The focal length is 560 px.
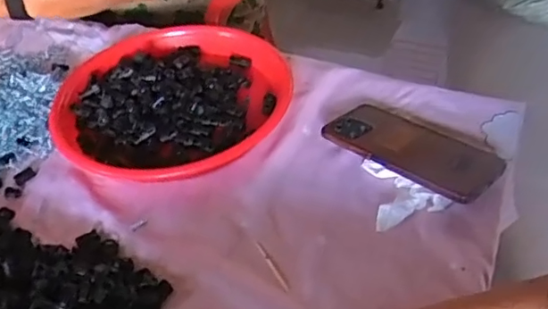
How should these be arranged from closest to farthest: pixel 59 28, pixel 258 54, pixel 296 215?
pixel 296 215, pixel 258 54, pixel 59 28

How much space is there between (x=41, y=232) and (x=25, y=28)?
1.279ft

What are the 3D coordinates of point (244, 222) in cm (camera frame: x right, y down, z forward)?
(-2.6, 6.0, 49.5)

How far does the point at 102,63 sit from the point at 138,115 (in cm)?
11.5

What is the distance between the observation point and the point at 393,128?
0.558 m

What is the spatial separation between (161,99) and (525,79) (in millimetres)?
1431

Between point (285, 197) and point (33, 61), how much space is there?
0.408 meters

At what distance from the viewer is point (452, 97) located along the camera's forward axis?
1.993 ft

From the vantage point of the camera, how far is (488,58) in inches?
66.29

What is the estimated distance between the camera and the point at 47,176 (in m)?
0.566

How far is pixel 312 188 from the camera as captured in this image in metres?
0.531

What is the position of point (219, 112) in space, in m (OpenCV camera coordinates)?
(-0.059, -0.044, 0.601)

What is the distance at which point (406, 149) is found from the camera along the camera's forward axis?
1.720 ft

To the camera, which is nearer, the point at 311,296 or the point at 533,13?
the point at 311,296

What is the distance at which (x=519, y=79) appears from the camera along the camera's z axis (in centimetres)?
171.2

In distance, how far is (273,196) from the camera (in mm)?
516

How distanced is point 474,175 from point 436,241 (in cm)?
7.2

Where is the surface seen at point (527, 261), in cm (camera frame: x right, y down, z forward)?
(89.2, 37.6, 198.5)

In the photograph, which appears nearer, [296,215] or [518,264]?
[296,215]

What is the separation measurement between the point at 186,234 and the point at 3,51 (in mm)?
437

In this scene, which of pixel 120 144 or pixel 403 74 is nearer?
pixel 120 144

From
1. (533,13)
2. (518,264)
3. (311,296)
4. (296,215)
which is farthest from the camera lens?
(518,264)

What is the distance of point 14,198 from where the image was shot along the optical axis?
21.45 inches
